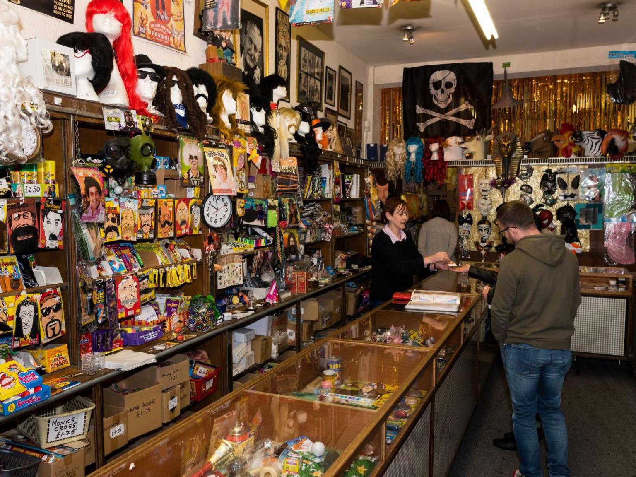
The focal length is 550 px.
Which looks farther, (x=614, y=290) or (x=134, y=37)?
(x=614, y=290)

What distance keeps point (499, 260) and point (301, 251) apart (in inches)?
116

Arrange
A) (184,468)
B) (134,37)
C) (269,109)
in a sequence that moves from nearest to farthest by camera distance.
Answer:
1. (184,468)
2. (134,37)
3. (269,109)

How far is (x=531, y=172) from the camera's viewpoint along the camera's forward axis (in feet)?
21.9

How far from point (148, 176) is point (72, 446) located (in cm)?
148

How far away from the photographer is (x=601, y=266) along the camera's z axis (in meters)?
6.46

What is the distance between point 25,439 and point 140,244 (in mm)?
1267

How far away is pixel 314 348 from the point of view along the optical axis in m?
2.70

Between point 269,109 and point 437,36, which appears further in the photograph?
point 437,36

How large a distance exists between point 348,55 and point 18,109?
5247mm

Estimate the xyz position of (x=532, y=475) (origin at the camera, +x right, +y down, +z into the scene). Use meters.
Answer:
(1.29, 1.43, 3.34)

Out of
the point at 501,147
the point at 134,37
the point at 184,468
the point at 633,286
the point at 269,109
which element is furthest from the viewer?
the point at 501,147

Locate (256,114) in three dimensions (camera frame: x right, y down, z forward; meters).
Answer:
(-0.47, -0.95, 4.19)

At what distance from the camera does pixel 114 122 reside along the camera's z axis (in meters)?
2.88

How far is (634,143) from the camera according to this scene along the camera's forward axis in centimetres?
618

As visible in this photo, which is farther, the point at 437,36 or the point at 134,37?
the point at 437,36

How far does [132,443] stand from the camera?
3.14 meters

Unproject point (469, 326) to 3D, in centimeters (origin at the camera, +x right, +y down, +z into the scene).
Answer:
(110, 64, 402)

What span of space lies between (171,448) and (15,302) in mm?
1157

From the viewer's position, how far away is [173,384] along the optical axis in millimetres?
3235

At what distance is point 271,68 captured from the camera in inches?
198

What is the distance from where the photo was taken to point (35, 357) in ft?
8.50

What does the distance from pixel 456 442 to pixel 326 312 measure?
2077 millimetres
